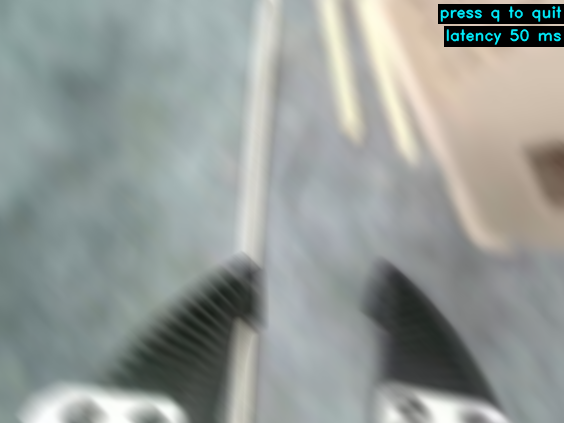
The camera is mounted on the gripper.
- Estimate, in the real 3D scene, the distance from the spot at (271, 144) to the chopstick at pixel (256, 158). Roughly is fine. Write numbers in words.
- One centimetre
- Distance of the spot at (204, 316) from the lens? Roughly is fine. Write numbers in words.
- Ten centimetres
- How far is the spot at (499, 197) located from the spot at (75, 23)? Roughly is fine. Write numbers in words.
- Twenty centimetres
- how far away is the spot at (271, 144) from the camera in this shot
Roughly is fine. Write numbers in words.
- Nineteen centimetres
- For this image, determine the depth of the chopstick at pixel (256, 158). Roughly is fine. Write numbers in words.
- Nineteen centimetres
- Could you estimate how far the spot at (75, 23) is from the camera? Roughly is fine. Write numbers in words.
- Eighteen centimetres
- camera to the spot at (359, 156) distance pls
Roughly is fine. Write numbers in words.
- Nineteen centimetres
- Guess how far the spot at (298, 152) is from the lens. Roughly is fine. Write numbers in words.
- Nineteen centimetres
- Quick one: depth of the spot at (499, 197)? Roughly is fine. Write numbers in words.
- Seventeen centimetres
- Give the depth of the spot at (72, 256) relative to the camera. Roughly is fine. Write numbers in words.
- Eighteen centimetres
